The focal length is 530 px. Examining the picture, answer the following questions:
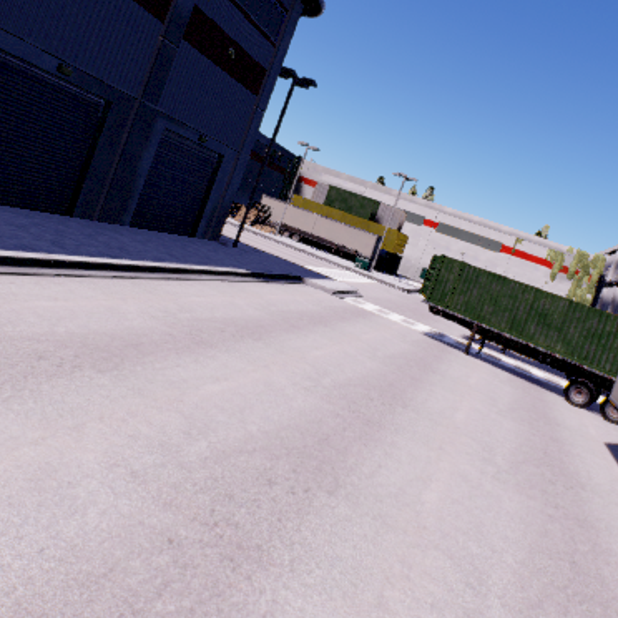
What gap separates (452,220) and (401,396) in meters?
62.7

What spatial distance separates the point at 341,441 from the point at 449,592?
10.4ft

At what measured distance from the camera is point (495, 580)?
20.8ft

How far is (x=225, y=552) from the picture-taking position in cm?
527

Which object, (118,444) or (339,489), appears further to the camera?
(339,489)

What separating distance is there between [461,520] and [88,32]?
17.7 meters

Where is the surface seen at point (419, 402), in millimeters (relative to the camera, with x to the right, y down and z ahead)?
(2590, 2082, 12495)

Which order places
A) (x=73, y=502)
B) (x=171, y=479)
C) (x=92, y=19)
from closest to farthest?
(x=73, y=502), (x=171, y=479), (x=92, y=19)

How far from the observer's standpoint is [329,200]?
215 ft

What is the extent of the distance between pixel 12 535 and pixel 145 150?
63.0ft

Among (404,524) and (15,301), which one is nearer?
(404,524)

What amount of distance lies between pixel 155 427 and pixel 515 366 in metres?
20.6

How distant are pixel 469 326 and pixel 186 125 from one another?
1500cm

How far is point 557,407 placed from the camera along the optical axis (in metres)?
17.8

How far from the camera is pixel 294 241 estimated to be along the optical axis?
189 feet

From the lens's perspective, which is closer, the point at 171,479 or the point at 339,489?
the point at 171,479

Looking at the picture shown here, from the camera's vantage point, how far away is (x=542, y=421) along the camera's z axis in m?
15.1

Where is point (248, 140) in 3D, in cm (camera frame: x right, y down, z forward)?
(-314, -899, 2739)

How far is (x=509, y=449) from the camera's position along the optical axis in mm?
11382

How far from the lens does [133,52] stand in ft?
61.5

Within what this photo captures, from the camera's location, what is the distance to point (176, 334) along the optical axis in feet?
36.6

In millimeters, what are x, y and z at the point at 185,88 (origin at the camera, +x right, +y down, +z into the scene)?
(-5202, -9392, 21897)

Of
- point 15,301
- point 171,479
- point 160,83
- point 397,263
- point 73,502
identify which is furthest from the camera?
point 397,263
